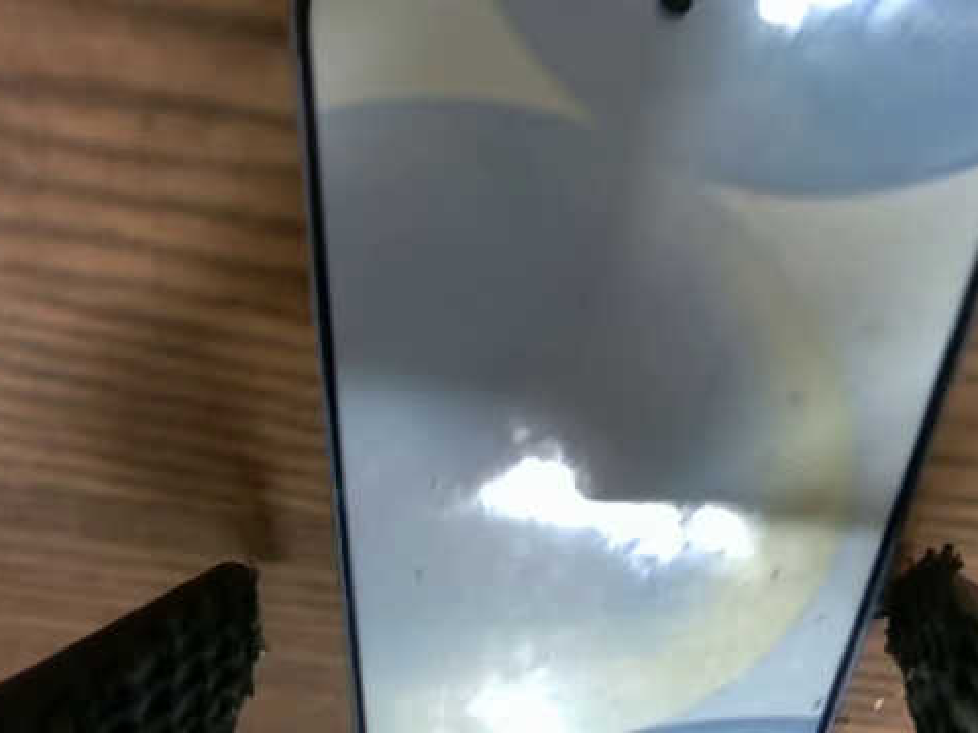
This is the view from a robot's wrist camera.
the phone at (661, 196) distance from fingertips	0.06m
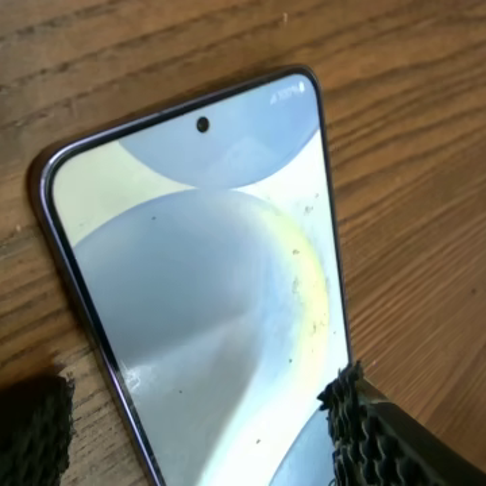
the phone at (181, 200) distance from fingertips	0.04m
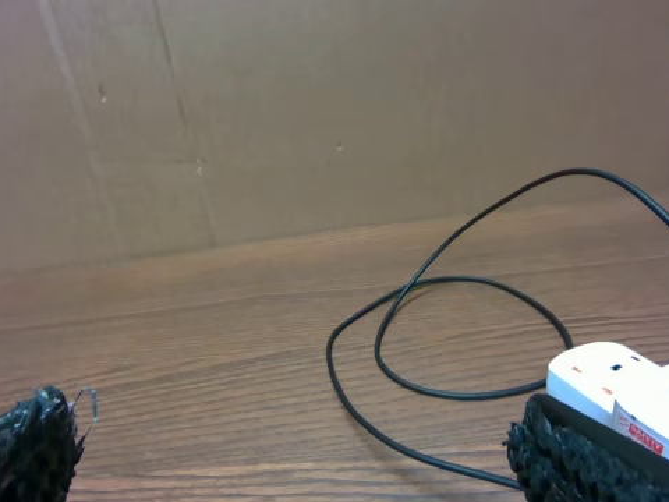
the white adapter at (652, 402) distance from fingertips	0.24m
